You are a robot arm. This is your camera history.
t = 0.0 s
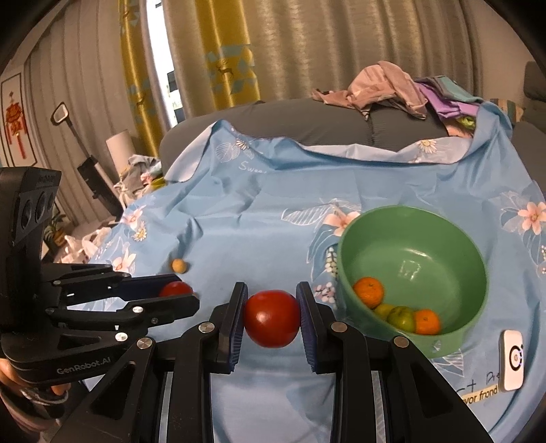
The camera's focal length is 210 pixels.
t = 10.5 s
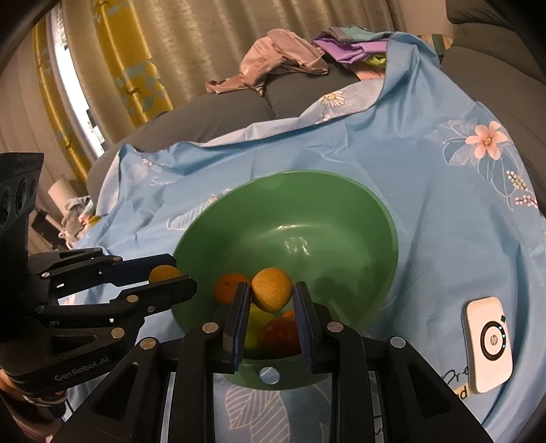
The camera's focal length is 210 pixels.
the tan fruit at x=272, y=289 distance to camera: 11.4 cm
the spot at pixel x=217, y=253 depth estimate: 25.0 cm
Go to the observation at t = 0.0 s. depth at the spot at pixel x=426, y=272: 25.0 cm
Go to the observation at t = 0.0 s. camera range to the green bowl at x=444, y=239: 23.3 cm
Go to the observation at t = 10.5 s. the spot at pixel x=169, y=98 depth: 81.8 cm
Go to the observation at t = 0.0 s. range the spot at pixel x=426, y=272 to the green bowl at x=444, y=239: 5.7 cm
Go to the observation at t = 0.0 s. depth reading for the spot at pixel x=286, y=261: 33.3 cm
